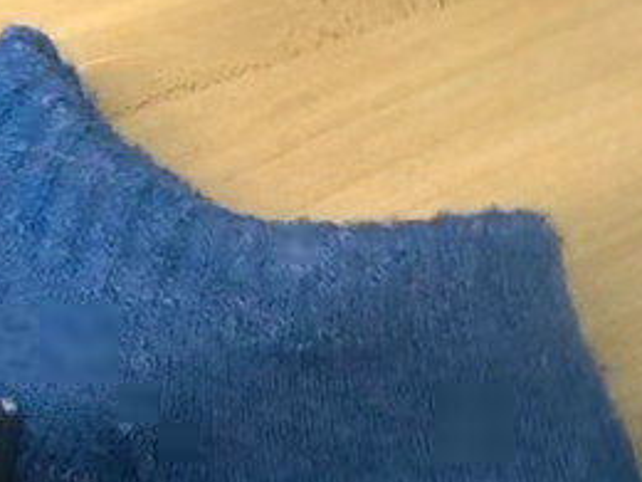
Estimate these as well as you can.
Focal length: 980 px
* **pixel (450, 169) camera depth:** 13 cm
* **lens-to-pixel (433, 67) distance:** 13 cm
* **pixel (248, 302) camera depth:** 10 cm
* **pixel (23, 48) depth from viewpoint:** 11 cm
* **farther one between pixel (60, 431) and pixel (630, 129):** Pixel (630, 129)
